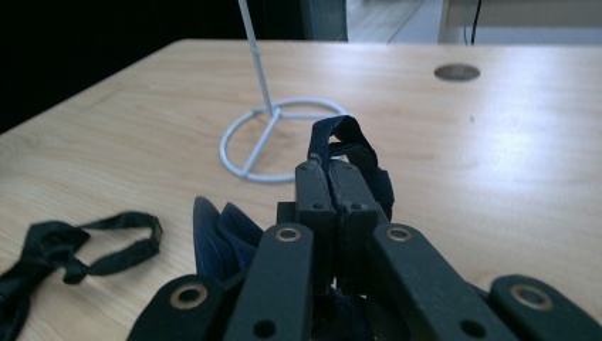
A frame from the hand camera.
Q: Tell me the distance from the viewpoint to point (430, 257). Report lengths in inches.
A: 2.5
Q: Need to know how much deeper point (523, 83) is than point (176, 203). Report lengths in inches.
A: 2.2
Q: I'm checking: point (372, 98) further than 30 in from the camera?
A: no
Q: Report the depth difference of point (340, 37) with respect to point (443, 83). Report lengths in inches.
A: 63.0
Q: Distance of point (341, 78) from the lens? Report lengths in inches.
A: 15.5
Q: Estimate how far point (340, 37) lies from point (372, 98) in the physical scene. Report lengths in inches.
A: 70.0
